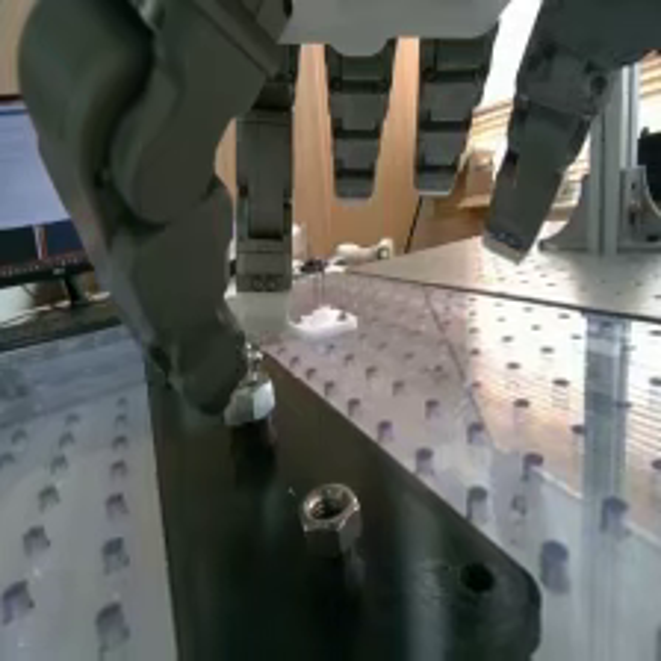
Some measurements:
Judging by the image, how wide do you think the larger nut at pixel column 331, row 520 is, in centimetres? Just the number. 1.2
